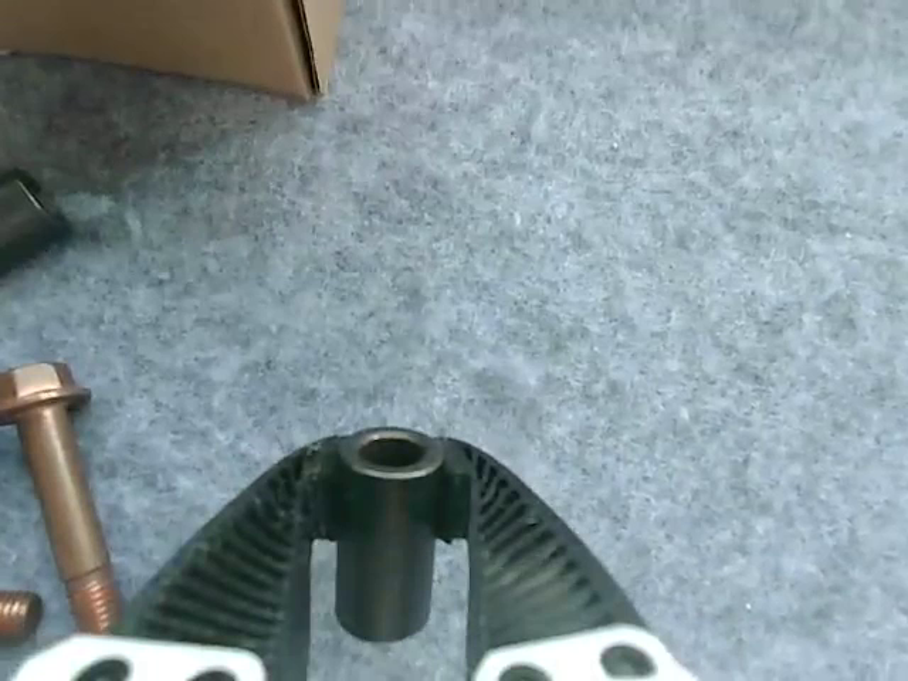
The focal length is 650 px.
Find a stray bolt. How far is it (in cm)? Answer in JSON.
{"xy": [50, 481], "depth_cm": 13.1}
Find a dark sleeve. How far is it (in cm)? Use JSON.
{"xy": [380, 566], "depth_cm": 10.9}
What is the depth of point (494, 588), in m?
0.087
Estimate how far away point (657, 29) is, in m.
0.175
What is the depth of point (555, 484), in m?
0.149
